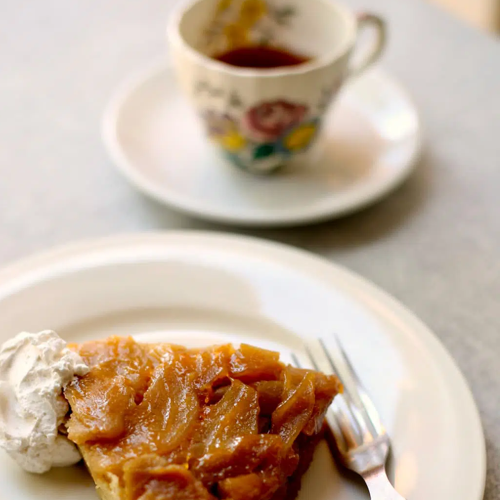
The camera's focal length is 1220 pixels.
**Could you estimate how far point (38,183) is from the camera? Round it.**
About 58 cm.

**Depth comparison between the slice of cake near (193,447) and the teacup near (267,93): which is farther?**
The teacup.

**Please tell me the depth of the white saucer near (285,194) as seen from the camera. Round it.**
About 55 cm.

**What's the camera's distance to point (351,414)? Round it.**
About 45 cm.

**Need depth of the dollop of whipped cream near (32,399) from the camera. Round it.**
About 44 cm.

